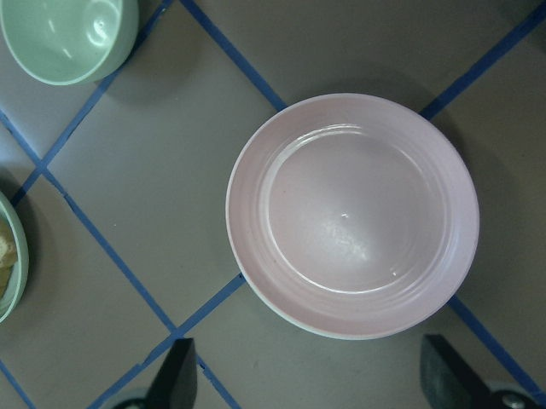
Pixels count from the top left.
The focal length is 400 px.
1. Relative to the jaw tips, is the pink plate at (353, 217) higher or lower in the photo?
higher
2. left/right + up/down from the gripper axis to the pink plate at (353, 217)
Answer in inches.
2.1 to the right, 1.0 up
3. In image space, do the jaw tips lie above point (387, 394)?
yes
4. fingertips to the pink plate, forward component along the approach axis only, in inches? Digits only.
7.4
